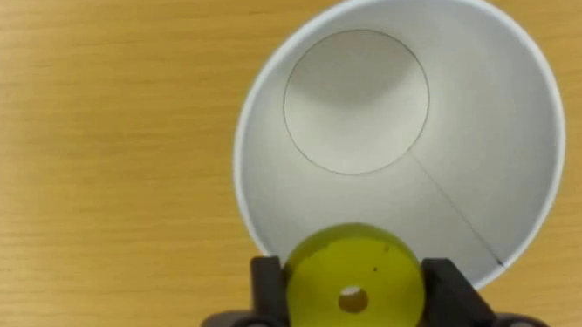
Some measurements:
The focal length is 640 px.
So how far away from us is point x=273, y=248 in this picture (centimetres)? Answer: 19.0 cm
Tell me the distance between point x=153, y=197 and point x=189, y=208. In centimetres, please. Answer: 1.8 cm
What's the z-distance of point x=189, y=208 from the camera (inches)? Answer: 11.5 in
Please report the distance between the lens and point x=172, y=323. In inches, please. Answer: 12.0 in
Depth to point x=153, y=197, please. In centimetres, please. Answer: 29.0 cm
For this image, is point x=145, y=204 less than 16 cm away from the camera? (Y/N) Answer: N
